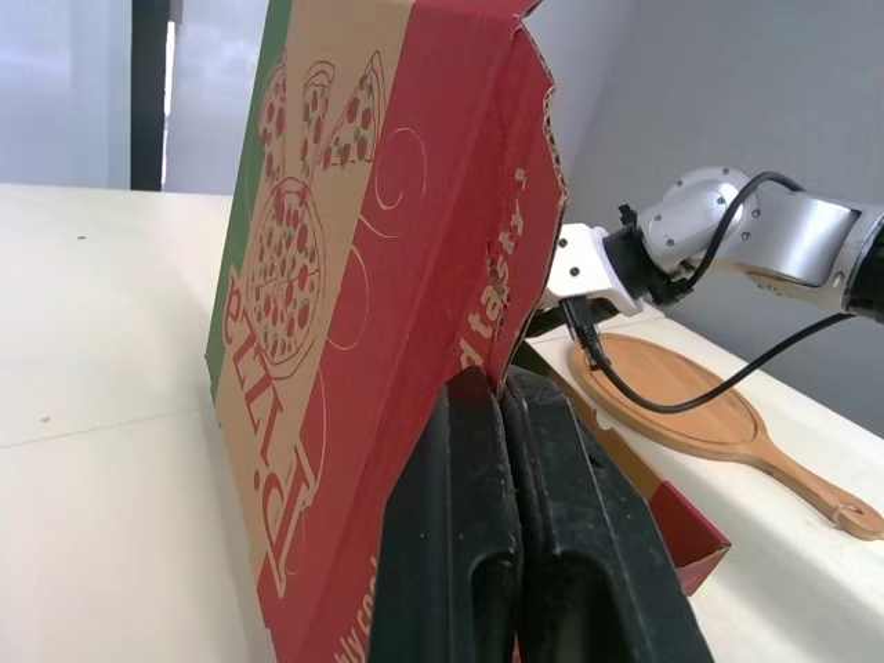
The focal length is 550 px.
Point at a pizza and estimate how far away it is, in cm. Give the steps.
Location: (286, 265)
Edges: (279, 376), (290, 179)
Size in the image = sqrt((290 - 279)**2 + (376 - 179)**2) = 197 px
Real size ~ 7.3 cm
Distance from the camera = focal length * real size / size in the image = 550 * 7.3 / 197 = 20.4 cm
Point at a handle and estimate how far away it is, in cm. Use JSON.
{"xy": [839, 504], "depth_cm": 42.6}
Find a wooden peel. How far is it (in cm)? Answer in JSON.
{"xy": [725, 428], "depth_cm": 49.7}
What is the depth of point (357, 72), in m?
0.159
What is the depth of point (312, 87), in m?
0.187
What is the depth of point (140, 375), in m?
0.342
